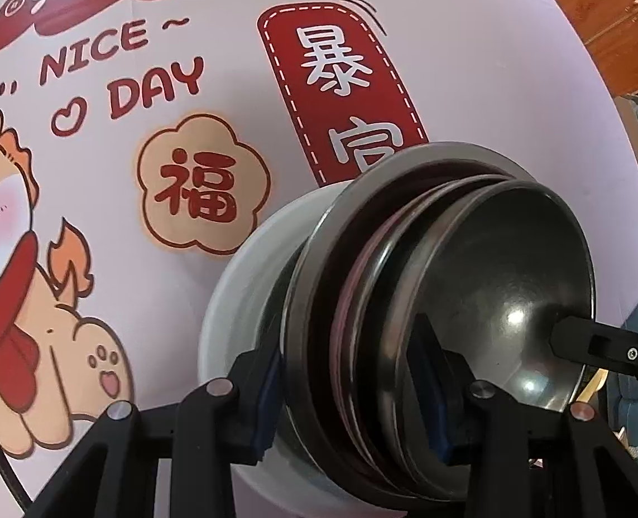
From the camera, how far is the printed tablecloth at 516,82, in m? Approximately 0.277 metres.
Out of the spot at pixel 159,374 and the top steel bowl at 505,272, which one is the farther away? That's the spot at pixel 159,374.
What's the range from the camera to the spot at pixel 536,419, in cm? The spot at pixel 536,419 sits about 6.8 centimetres away.
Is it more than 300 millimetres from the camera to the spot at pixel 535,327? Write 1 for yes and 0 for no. 0
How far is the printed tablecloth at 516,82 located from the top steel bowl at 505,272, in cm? 27.3 centimetres
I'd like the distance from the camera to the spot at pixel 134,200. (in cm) Around 18.1 centimetres.
